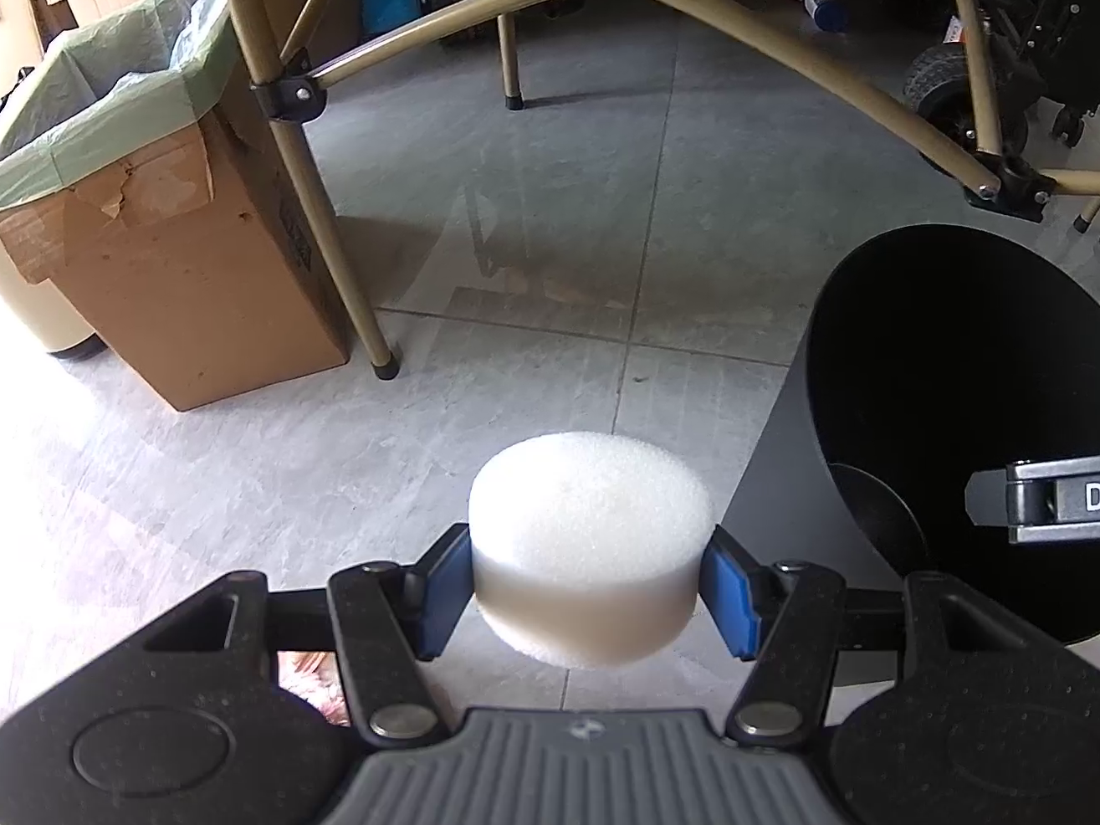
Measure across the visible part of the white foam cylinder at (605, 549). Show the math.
Real size ≈ 4.7 cm
Opposite edges: (473, 549), (703, 549)
Size in the image = 703 − 473 = 230 px
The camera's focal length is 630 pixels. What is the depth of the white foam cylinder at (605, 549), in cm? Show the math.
Depth = focal length × real size ÷ size in the image = 630 × 4.7 ÷ 230 = 12.9 cm
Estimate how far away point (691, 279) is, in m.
0.62
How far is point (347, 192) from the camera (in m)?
0.70
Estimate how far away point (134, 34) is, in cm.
38.9
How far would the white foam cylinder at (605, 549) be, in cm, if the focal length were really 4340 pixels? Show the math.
Depth = focal length × real size ÷ size in the image = 4340 × 4.7 ÷ 230 = 88.7 cm
